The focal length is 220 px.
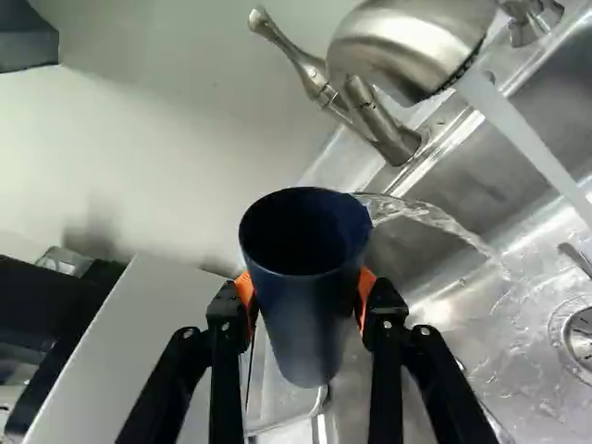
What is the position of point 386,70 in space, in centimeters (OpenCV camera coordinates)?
(4.2, -8.2, 11.3)

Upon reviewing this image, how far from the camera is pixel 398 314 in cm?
11.8

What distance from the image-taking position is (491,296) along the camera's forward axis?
35.7cm

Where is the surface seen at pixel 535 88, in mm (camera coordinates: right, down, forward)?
(267, -165, 245)

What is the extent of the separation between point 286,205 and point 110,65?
42.2 cm

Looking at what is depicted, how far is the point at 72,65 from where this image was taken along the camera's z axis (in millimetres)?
328

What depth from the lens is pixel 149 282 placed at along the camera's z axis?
46.2 cm

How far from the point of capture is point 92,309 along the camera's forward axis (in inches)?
15.77

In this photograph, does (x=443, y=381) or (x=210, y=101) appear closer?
(x=443, y=381)

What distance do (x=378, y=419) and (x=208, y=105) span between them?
0.455 meters

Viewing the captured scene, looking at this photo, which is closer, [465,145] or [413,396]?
[465,145]

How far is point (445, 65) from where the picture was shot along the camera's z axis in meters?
0.092

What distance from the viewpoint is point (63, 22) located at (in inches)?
11.56

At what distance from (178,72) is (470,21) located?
0.410 m

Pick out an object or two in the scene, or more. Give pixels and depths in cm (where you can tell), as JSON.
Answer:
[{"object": "faucet", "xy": [407, 45], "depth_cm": 9.9}, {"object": "dark blue cup", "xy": [310, 325]}, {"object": "sink", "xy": [445, 325], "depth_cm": 39.5}]

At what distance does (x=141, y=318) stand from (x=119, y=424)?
15.9 cm

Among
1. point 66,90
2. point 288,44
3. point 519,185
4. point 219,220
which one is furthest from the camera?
point 219,220

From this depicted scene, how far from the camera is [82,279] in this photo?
1.399 feet
